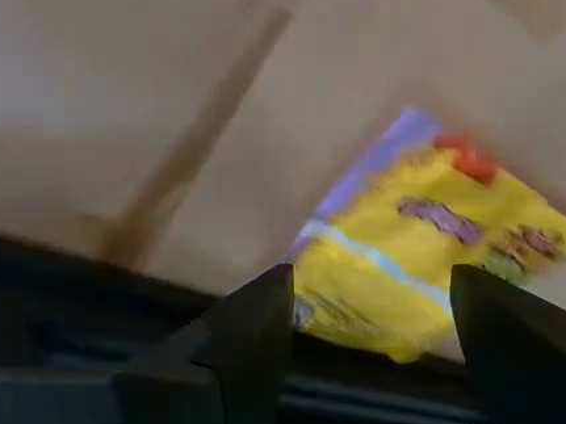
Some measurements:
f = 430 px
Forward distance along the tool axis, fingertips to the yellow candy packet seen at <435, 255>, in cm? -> ~1.8 centimeters
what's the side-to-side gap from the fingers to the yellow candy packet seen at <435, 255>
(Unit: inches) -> right: 0.7 inches
